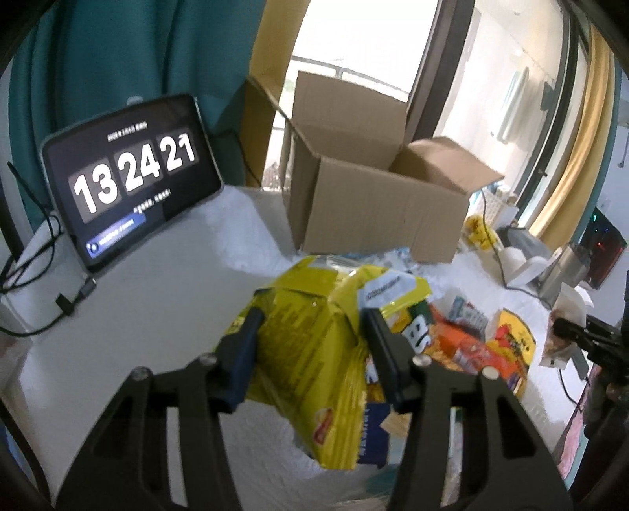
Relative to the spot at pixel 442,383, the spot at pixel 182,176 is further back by 224 mm.
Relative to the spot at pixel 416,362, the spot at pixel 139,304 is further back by 116 mm.
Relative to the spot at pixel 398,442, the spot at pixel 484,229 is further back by 267 mm.
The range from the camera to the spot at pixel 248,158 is 420 mm.
